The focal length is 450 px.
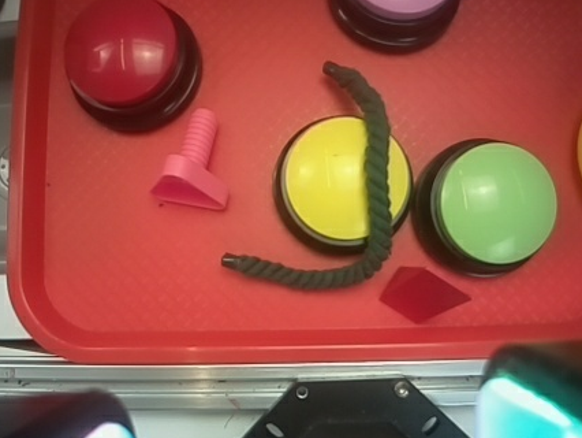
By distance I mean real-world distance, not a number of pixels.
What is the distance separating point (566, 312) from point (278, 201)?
8.08 inches

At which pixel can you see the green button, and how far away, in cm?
[496, 203], 25.8 cm

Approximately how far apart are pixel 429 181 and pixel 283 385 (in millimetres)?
154

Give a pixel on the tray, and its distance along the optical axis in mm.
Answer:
(74, 319), 286 mm

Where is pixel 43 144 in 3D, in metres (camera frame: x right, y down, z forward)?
(-0.163, -0.049, 0.299)

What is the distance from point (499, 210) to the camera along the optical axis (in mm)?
257

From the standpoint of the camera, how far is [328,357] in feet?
0.891

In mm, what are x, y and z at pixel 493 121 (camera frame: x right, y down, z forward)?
(137, -67, 301)

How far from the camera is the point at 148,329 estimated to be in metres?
0.286

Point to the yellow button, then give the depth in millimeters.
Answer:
(344,177), 256 millimeters

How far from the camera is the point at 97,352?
275mm

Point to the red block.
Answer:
(426, 293)

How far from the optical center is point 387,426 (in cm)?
24.9

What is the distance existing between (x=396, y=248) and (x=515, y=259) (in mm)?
72

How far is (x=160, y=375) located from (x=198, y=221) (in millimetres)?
100

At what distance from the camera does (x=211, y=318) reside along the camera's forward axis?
286 mm

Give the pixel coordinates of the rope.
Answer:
[376, 184]

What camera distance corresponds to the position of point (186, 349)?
27.4cm

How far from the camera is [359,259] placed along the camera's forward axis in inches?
10.53
